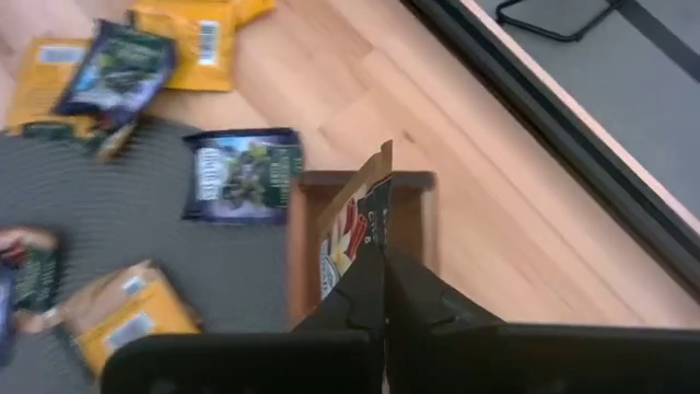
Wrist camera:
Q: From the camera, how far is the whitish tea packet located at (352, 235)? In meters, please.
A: ~0.124 meters
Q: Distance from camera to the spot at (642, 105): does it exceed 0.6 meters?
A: yes
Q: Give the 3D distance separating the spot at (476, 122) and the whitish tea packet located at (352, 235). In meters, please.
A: ~0.163 meters
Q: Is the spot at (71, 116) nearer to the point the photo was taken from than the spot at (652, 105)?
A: yes
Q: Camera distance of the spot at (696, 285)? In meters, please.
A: ~0.217 meters
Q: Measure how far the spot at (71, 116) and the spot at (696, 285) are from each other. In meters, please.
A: ~0.416 meters
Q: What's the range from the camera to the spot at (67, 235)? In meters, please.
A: ~0.237 meters
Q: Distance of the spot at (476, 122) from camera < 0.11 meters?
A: no
